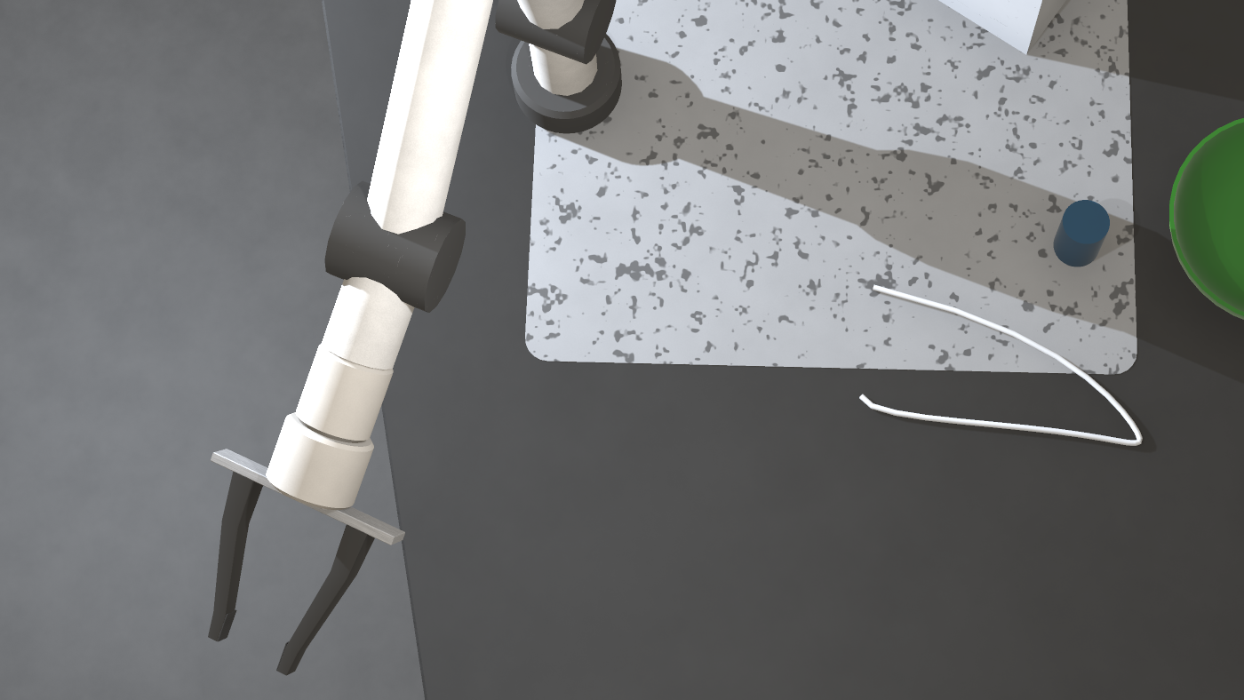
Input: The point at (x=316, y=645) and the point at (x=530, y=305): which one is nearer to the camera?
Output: the point at (x=530, y=305)
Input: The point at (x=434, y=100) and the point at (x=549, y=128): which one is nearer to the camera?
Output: the point at (x=434, y=100)
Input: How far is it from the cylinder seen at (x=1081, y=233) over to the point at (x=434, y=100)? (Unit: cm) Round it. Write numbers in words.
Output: fifty-two centimetres
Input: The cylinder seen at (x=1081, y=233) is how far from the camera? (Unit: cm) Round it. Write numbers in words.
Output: one hundred sixty-eight centimetres
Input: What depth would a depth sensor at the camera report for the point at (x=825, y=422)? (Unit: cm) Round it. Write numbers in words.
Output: one hundred seventy centimetres
